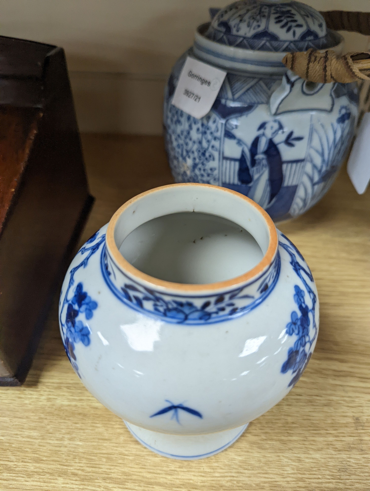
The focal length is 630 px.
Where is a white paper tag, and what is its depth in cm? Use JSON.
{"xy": [197, 87], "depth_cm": 41.9}
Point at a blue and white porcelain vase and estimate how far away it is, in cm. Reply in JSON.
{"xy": [188, 317], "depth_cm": 27.5}
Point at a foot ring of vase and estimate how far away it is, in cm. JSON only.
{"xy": [185, 443], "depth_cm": 34.1}
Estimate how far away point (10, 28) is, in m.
0.546
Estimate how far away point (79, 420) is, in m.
0.365
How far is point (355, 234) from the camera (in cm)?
50.3
